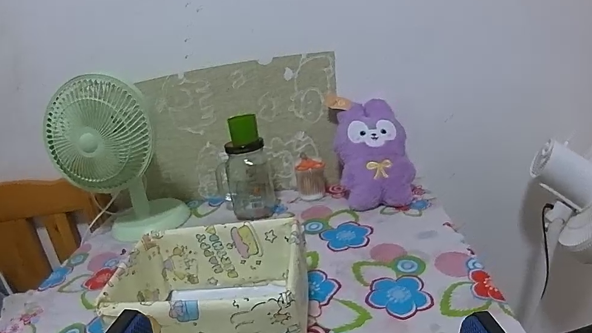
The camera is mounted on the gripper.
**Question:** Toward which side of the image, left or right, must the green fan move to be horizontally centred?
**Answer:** right

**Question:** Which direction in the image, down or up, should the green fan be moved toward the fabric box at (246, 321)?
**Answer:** down

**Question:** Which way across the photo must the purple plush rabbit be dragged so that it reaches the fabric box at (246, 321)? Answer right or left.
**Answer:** left

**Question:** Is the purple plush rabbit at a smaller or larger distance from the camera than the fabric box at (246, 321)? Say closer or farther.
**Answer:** farther

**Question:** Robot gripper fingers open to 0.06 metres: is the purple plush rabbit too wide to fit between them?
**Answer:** Yes.

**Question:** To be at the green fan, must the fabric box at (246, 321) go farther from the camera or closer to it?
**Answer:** farther

